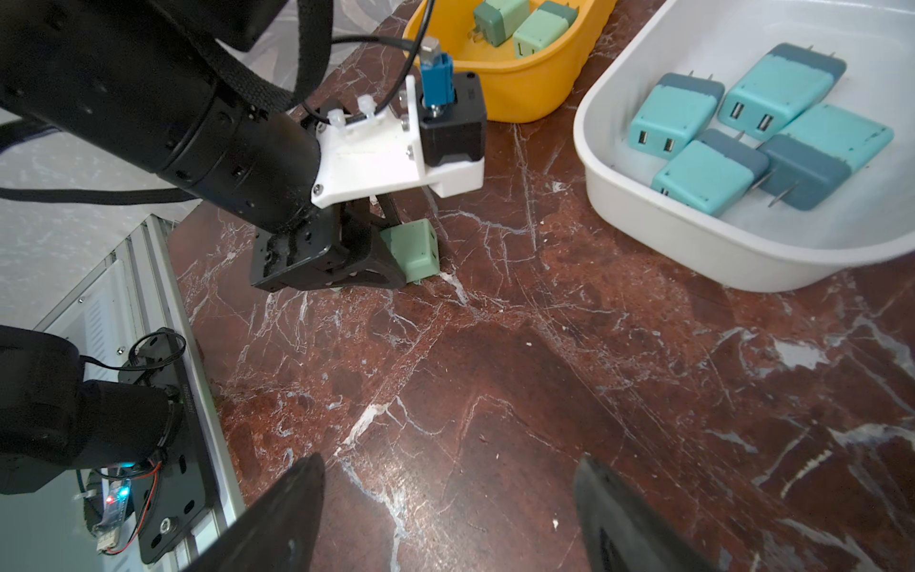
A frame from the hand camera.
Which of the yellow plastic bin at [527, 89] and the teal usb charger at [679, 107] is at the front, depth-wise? The teal usb charger.
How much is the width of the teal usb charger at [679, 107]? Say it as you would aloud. Forty-two millimetres.
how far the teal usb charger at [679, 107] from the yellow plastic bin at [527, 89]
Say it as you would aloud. One hundred six millimetres.
